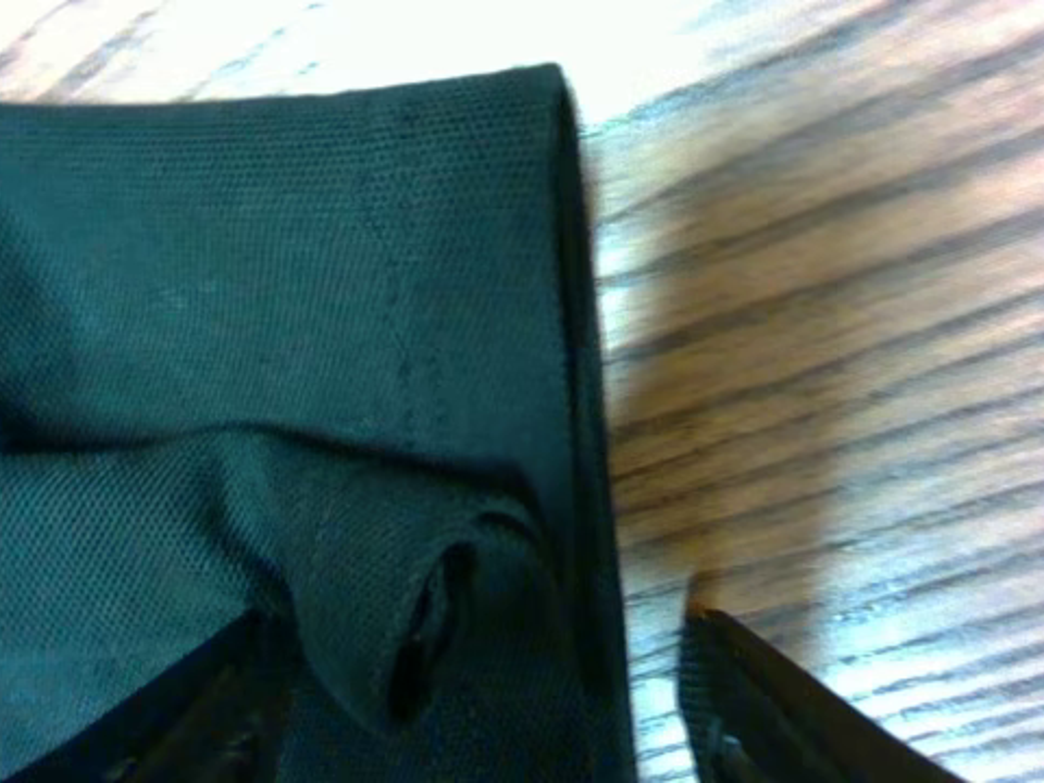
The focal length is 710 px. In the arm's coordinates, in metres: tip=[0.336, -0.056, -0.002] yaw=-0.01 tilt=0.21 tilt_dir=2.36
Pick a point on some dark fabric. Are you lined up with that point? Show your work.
Dark fabric: pixel (196, 370)
Spot straight below the gripper: (481, 647)
Gap right in the picture ≈ -0.039 m
Gap up in the picture ≈ 0.037 m
Picture right, in the arm's axes = (cos(yaw), sin(yaw)) = (cos(-0.01), sin(-0.01)) = (1.000, -0.010)
Picture up, in the arm's axes = (-sin(yaw), cos(yaw)) = (0.010, 1.000)
Move = gap right * picture right + gap up * picture up = -0.039 * (1.000, -0.010) + 0.037 * (0.010, 1.000) = (-0.039, 0.037) m
New position = tip + move = (0.336, -0.056) + (-0.039, 0.037) = (0.297, -0.019) m
Distance to move = sqrt((-0.039)^2 + 0.037^2) = 0.054 m
Lined up (within 0.02 m)? 0.054 >= 0.02, so no
